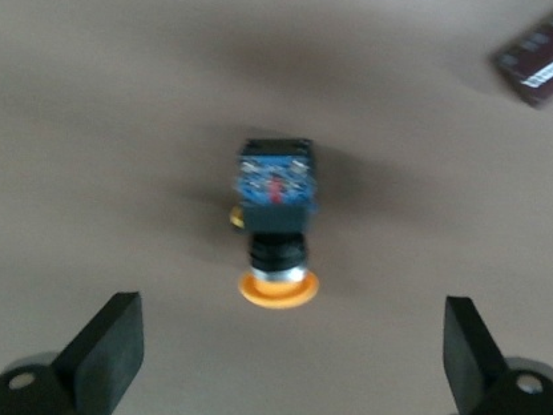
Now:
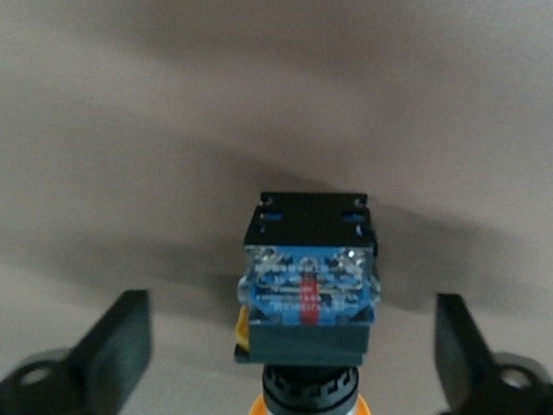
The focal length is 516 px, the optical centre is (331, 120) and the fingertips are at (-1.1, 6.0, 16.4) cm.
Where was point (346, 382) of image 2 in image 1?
[300, 249]
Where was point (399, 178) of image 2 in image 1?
[327, 130]
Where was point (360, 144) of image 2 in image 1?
[303, 108]
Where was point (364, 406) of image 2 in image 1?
[313, 274]
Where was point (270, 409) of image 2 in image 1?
[254, 265]
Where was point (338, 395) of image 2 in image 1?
[294, 253]
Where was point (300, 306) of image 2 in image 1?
[270, 193]
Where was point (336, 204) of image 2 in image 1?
[291, 141]
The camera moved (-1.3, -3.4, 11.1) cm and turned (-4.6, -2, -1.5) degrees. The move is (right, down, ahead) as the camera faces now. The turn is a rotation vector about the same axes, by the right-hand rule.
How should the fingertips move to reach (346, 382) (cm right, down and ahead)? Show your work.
Match in image 1: (300, 249)
Lens distortion: small
Corrected for the turn = (300, 249) rotated by (4.6, 2, 1.5) degrees = (316, 205)
Disparity in y = 205 - 382 = -177 px
Pixels from centre = 205 - 120 = 85 px
Depth = (focal length * move down - pixels from centre * move ahead) / disparity = (516 * (-3.4) - 85 * 11.1) / (-177) = (-1754.4 - 943.5) / (-177) = -2697.9 / (-177) = 15.2 cm
Right of the camera = (x - centre x) * depth / focal length = (346 - 331) * 15.2 / 516 = 0.4 cm
Down from the camera = (y - centre y) * depth / focal length = (382 - 120) * 15.2 / 516 = 7.7 cm
From the fingertips = (right, down, depth) - fingertips = (0.4, 7.7, 15.2) - (-1.1, 6.0, 16.4) = (1.5, 1.7, -1.2) cm
Between the fingers? maybe
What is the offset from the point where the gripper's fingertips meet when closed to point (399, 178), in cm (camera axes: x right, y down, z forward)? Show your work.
Match in image 1: (327, 130)
Lens distortion: small
Corrected for the turn = (327, 130) rotated by (4.6, 2, 1.5) degrees = (345, 89)
Disparity in y = 89 - 178 = -89 px
Pixels from centre = 89 - 120 = -31 px
Depth = (focal length * move down - pixels from centre * move ahead) / disparity = (516 * (-3.4) - (-31) * 11.1) / (-89) = (-1754.4 - (-344.1)) / (-89) = -1410.3 / (-89) = 15.8 cm
Right of the camera = (x - centre x) * depth / focal length = (399 - 331) * 15.8 / 516 = 2.1 cm
Down from the camera = (y - centre y) * depth / focal length = (178 - 120) * 15.8 / 516 = 1.8 cm
From the fingertips = (right, down, depth) - fingertips = (2.1, 1.8, 15.8) - (-1.1, 6.0, 16.4) = (3.2, -4.2, -0.6) cm
Between the fingers? no
